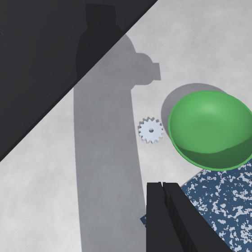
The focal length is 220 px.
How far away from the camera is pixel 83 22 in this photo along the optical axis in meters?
0.444

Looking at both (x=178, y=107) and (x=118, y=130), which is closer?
(x=178, y=107)

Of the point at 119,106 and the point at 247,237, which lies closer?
the point at 247,237

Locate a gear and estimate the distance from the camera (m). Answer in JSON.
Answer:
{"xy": [150, 135], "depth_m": 0.374}

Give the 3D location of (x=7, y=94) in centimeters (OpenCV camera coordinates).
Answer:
(-20.7, -5.5, 38.3)

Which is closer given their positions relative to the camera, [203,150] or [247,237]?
[247,237]

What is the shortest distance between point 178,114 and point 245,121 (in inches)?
4.18

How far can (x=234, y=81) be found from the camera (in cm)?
42.0

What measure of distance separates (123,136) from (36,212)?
0.183m

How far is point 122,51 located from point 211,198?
333 mm

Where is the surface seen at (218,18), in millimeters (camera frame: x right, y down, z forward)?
(208, -242, 494)

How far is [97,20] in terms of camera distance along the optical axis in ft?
1.558

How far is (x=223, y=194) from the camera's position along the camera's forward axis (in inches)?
13.11

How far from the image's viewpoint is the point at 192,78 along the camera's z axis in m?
0.430

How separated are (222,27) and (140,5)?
0.226m

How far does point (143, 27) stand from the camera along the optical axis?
19.62 inches

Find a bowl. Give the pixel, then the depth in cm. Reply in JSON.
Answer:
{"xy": [212, 130], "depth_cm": 37.4}

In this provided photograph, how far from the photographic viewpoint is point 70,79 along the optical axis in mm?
502

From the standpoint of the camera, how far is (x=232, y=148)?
0.354m
